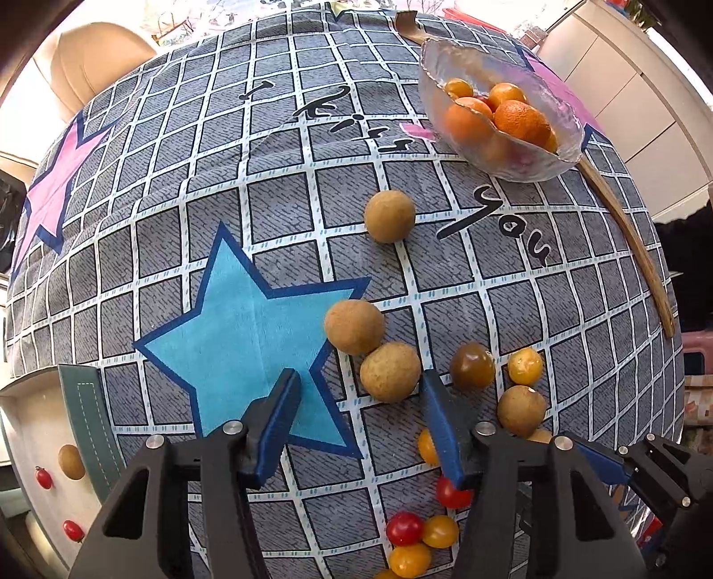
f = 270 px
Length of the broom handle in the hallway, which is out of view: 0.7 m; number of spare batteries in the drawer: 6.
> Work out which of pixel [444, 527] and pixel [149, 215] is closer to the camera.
pixel [444, 527]
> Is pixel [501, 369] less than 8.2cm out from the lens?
no
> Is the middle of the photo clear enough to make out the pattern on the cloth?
Yes, the middle is well lit and sharp enough to show the cloth's pattern clearly.
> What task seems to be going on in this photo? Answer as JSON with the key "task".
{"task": "picking up or sorting small round fruits from the table"}
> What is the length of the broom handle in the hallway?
The broom handle in the hallway is 0.7 m long.
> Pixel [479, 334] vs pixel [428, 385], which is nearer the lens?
pixel [428, 385]
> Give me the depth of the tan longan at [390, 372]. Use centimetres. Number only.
10.9
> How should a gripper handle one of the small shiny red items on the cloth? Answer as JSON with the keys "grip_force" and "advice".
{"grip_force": "light", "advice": "Close the fingers slowly around its sides and avoid squeezing, as it could burst or roll away."}
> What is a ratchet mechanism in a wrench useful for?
It lets you keep turning a fastener in one direction without having to lift and reposition the wrench after each stroke.
